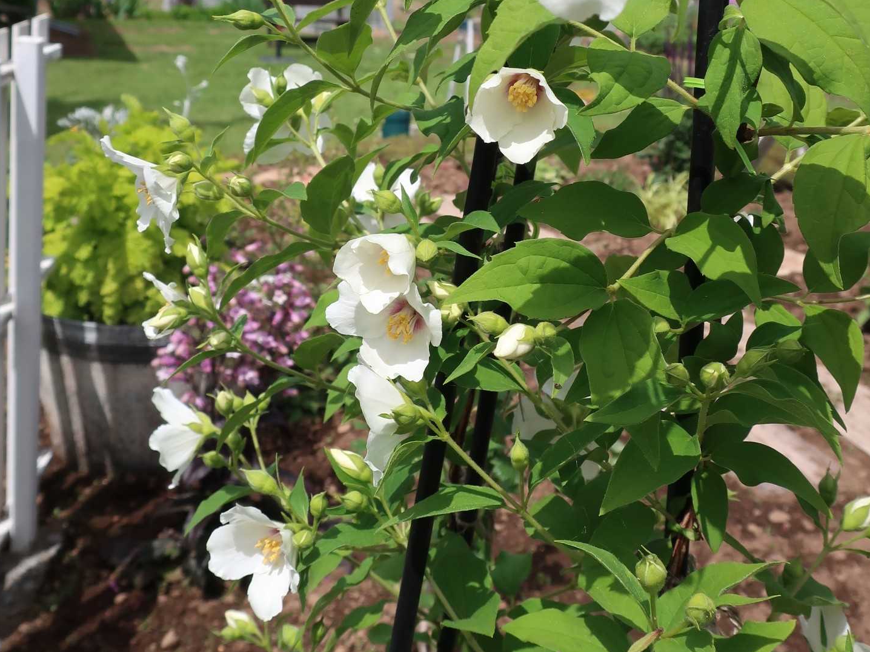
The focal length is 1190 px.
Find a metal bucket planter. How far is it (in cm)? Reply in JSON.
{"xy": [99, 394], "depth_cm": 196.0}
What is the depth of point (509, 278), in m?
1.063
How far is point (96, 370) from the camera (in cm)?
195.0
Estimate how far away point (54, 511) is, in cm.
194.2
